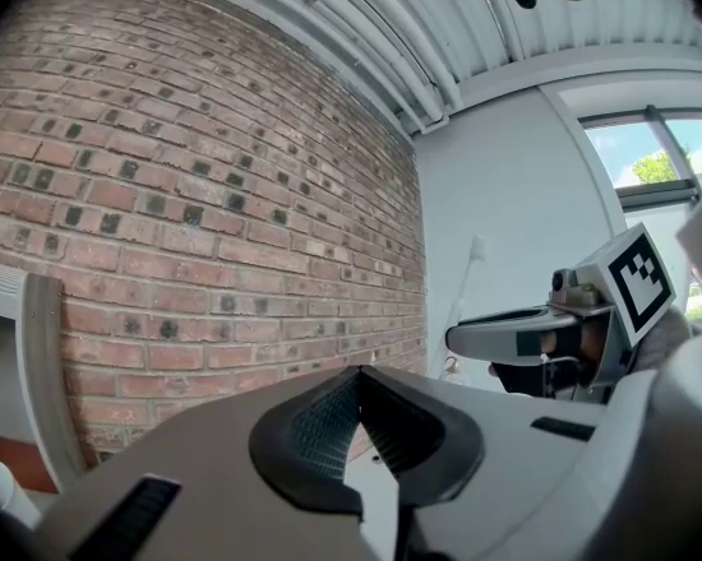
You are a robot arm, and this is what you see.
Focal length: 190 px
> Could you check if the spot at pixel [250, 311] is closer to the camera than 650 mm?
yes
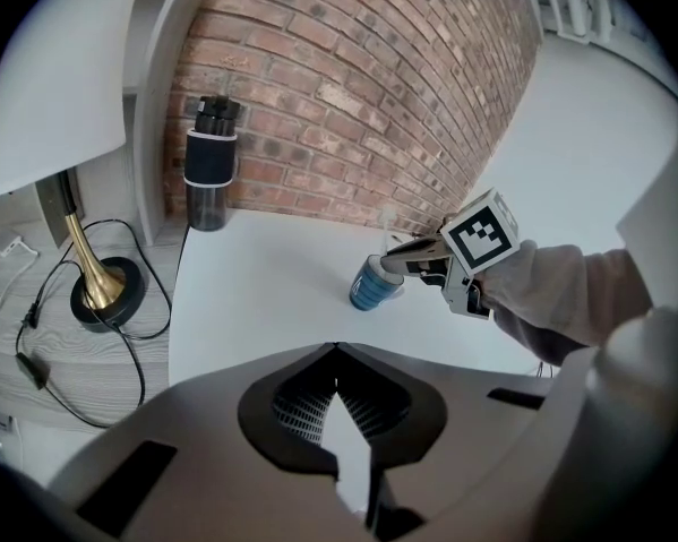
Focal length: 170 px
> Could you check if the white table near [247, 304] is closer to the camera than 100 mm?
no
